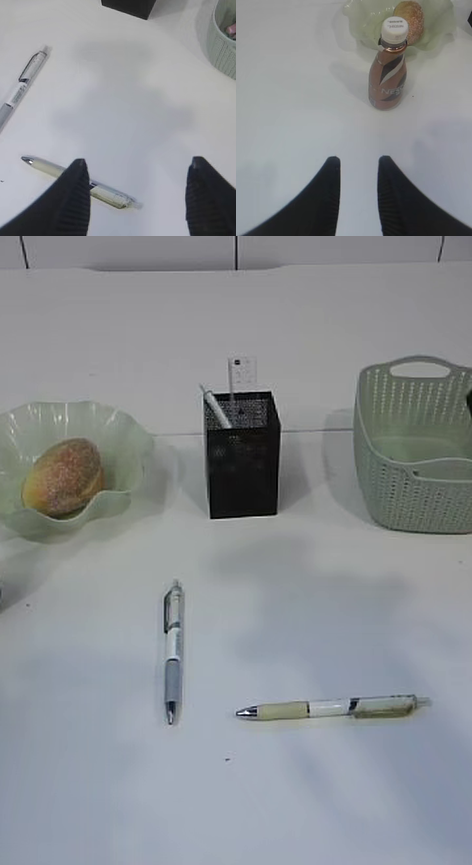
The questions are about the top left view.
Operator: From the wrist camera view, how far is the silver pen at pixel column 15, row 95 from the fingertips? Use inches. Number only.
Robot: 12.5
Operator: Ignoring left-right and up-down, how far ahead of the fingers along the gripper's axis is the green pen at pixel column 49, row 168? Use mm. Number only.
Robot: 204
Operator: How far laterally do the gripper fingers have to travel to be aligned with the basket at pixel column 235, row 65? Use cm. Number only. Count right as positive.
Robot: 12.1
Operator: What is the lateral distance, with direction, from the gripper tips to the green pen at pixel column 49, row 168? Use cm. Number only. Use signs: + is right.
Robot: -9.8
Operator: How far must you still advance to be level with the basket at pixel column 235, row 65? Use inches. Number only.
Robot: 9.9
